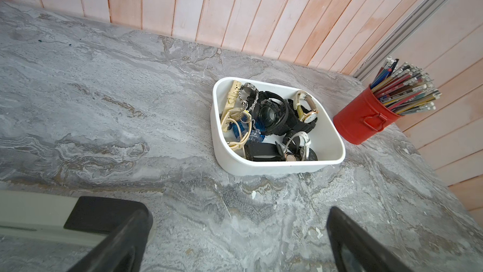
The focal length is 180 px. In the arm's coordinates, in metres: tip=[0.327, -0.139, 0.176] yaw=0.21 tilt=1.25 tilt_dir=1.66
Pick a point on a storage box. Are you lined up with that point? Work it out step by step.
Storage box: pixel (327, 145)
Spot straight below the gripper: (187, 260)
Gap right in the image ~ 0.231 m
Gap up in the image ~ 0.171 m
Image right, in the arm's axes = (cos(yaw), sin(yaw)) = (cos(0.21), sin(0.21)) = (0.978, 0.208)
Image up, in the arm's axes = (-sin(yaw), cos(yaw)) = (-0.208, 0.978)
Move = gap right * image right + gap up * image up = 0.231 * (0.978, 0.208) + 0.171 * (-0.208, 0.978) = (0.190, 0.215) m
New position = tip + move = (0.327, -0.139) + (0.190, 0.215) = (0.517, 0.076) m
Length of the move = sqrt(0.190**2 + 0.215**2) = 0.287 m
Lined up (within 0.02 m)? 0.287 >= 0.02, so no
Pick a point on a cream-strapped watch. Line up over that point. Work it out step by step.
Cream-strapped watch: pixel (307, 117)
Spot straight below the gripper: (187, 260)
Gap right in the image ~ 0.176 m
Gap up in the image ~ 0.201 m
Image right, in the arm's axes = (cos(yaw), sin(yaw)) = (cos(0.21), sin(0.21)) = (0.978, 0.208)
Image up, in the arm's axes = (-sin(yaw), cos(yaw)) = (-0.208, 0.978)
Move = gap right * image right + gap up * image up = 0.176 * (0.978, 0.208) + 0.201 * (-0.208, 0.978) = (0.130, 0.233) m
New position = tip + move = (0.327, -0.139) + (0.130, 0.233) = (0.457, 0.094) m
Length of the move = sqrt(0.130**2 + 0.233**2) = 0.267 m
Lined up to begin with (within 0.02 m)? 0.267 >= 0.02, so no
